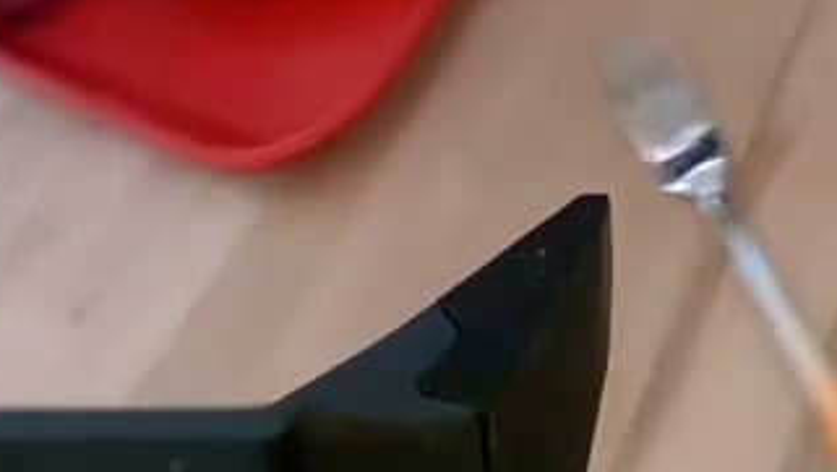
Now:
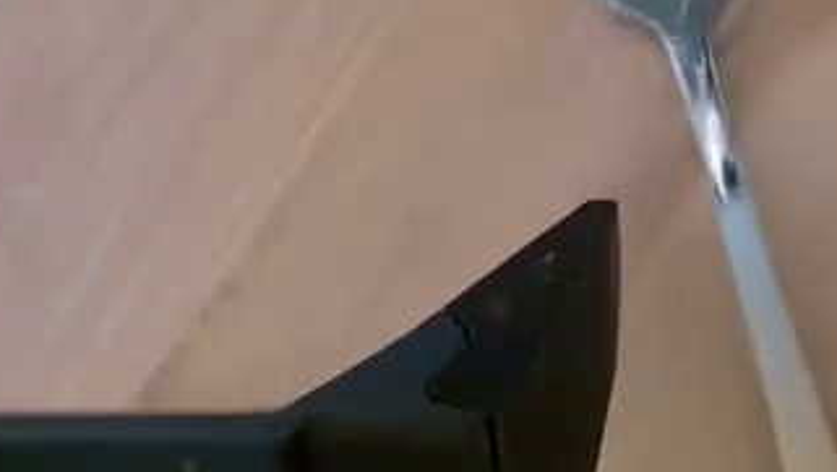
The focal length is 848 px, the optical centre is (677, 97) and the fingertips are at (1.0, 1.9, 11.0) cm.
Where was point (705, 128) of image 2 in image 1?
[725, 236]
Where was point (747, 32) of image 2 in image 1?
[737, 186]
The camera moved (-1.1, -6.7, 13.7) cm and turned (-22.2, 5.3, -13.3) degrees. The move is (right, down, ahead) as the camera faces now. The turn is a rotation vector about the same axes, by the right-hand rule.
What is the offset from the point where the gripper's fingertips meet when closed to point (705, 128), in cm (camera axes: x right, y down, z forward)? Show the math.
Match in image 1: (725, 236)
Lens distortion: small
With the camera's turn undone = (725, 236) rotated by (22.2, -5.3, 13.3) degrees = (651, -96)
Disparity in y = -96 - 128 = -224 px
Pixels from centre = -96 - 97 = -193 px
Depth = (focal length · move down - pixels from centre · move ahead) / disparity = (848 · (-6.7) - (-193) · 13.7) / (-224) = (-5681.6 - (-2644.1)) / (-224) = -3037.5 / (-224) = 13.6 cm
Right of the camera = (x - centre x) · depth / focal length = (705 - 677) · 13.6 / 848 = 0.4 cm
Down from the camera = (y - centre y) · depth / focal length = (128 - 97) · 13.6 / 848 = 0.5 cm
From the fingertips = (right, down, depth) - fingertips = (0.4, 0.5, 13.6) - (1.0, 1.9, 11.0) = (-0.6, -1.4, 2.6) cm
Would closing now pinch that exact spot? no
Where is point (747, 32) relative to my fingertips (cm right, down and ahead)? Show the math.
Match in image 1: (737, 186)
Lens distortion: small
With the camera's turn undone = (737, 186) rotated by (22.2, -5.3, 13.3) degrees = (675, -144)
Disparity in y = -144 - 32 = -176 px
Pixels from centre = -144 - 97 = -241 px
Depth = (focal length · move down - pixels from centre · move ahead) / disparity = (848 · (-6.7) - (-241) · 13.7) / (-176) = (-5681.6 - (-3301.7)) / (-176) = -2379.9 / (-176) = 13.5 cm
Right of the camera = (x - centre x) · depth / focal length = (747 - 677) · 13.5 / 848 = 1.1 cm
Down from the camera = (y - centre y) · depth / focal length = (32 - 97) · 13.5 / 848 = -1.0 cm
From the fingertips = (right, down, depth) - fingertips = (1.1, -1.0, 13.5) - (1.0, 1.9, 11.0) = (0.1, -2.9, 2.5) cm
Would closing now pinch that exact spot? no
